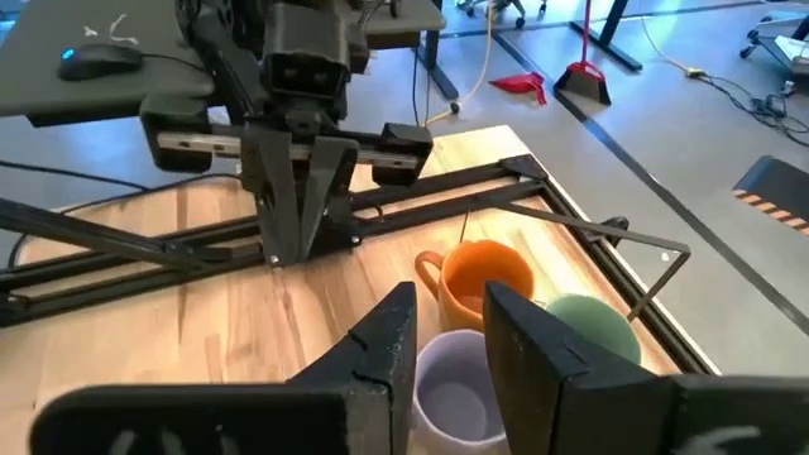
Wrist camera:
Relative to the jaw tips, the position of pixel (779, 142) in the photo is higher.
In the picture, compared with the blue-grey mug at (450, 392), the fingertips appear higher.
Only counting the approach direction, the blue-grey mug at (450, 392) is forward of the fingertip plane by 21.7 cm.
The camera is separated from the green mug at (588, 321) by 36.8 cm.
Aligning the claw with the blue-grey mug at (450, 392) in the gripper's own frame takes 2.6 cm to the right and 23.2 cm down.
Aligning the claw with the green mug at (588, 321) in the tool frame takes 14.8 cm to the right and 15.4 cm down.
